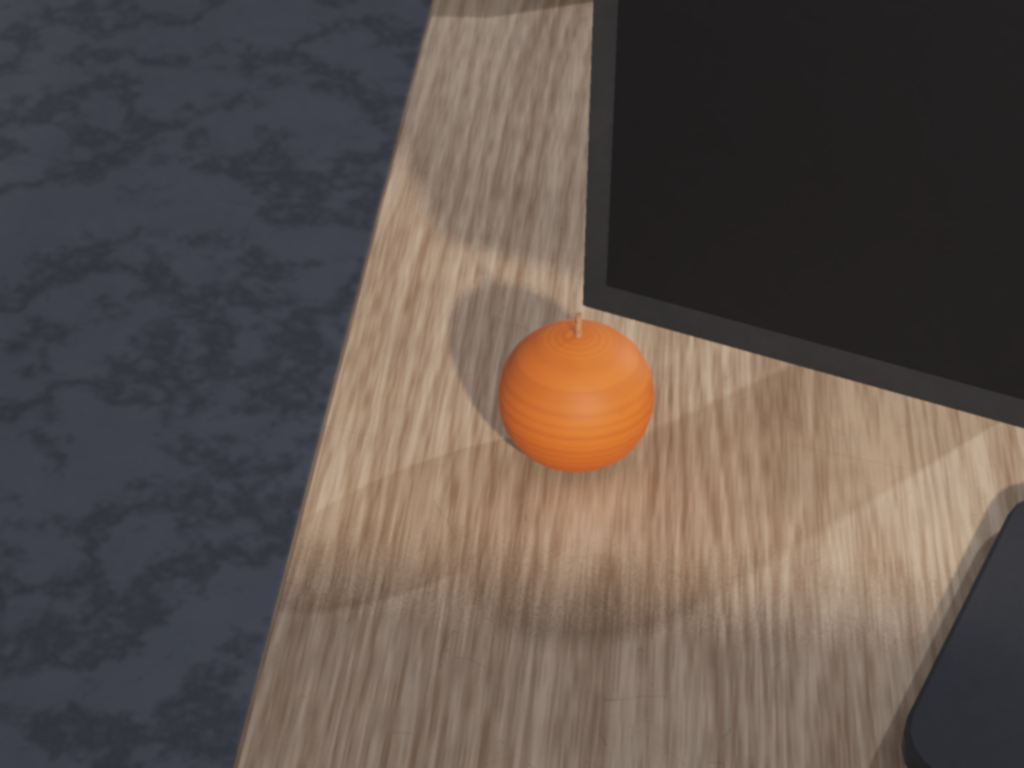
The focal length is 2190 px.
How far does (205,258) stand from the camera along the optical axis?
7.838 feet

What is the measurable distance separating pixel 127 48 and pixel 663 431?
2.059m

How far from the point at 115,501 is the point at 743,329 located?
1384 mm

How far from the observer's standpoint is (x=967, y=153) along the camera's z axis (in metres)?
0.666

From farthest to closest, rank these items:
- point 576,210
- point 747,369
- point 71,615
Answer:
point 71,615 > point 576,210 > point 747,369

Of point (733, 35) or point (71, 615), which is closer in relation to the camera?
point (733, 35)

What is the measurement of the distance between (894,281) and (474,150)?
37.8 cm

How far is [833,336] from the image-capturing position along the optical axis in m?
0.724

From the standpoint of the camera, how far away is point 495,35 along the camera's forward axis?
45.02 inches

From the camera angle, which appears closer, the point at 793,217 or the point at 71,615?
the point at 793,217

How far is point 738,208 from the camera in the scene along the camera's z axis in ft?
2.343

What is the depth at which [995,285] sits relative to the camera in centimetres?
68.6

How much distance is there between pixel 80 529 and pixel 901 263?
1.421m

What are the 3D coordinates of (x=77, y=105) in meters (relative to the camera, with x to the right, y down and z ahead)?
(-0.530, -0.340, 2.670)

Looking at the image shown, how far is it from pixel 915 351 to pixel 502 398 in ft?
0.578

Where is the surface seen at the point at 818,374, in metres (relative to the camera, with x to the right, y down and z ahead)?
(0.125, -0.004, 0.896)

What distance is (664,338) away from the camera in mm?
916

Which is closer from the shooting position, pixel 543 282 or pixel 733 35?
pixel 733 35

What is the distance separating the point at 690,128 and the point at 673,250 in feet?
0.155

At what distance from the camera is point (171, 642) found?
1885 mm

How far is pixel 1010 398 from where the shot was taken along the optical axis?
706mm

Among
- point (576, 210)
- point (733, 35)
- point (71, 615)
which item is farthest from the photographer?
point (71, 615)

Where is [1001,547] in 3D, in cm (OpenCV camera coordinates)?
(17.7, 5.9, 79.1)
